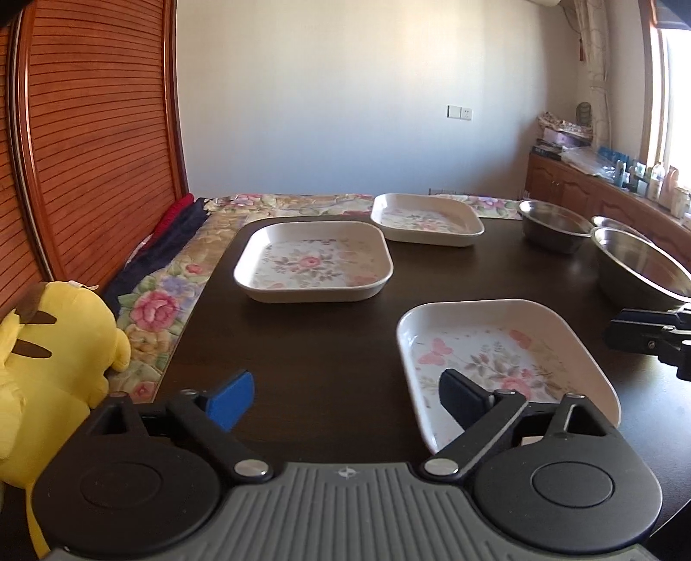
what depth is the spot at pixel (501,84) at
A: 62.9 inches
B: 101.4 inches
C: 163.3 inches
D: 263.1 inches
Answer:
A
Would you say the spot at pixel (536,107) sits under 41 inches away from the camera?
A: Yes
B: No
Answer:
B
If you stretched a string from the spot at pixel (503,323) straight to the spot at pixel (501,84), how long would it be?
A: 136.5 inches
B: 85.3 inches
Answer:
B
